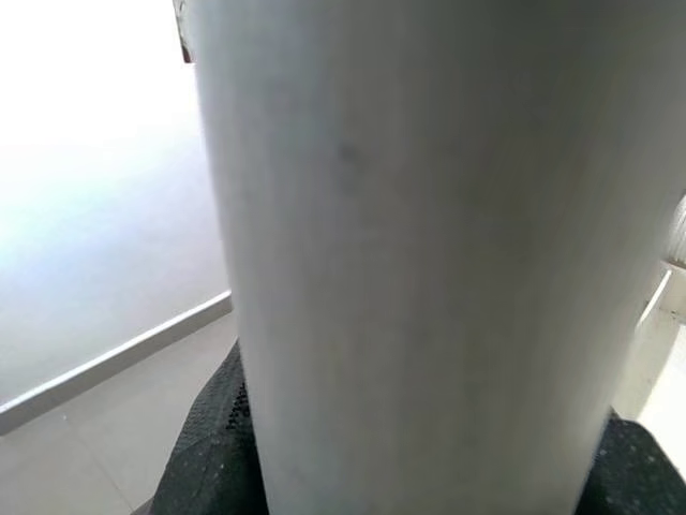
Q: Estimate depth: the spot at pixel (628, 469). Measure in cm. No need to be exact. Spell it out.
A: six centimetres
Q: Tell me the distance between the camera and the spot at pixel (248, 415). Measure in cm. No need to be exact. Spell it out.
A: seven centimetres
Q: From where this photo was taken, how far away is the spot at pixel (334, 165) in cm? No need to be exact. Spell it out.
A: four centimetres
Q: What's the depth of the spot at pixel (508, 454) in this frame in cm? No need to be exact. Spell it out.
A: six centimetres
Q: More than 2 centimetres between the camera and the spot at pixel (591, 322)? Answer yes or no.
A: yes
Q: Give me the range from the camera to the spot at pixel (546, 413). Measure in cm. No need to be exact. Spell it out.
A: six centimetres
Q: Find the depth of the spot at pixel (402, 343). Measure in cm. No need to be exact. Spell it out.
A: five centimetres
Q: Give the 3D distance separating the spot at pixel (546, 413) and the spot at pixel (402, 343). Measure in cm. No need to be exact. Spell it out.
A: two centimetres
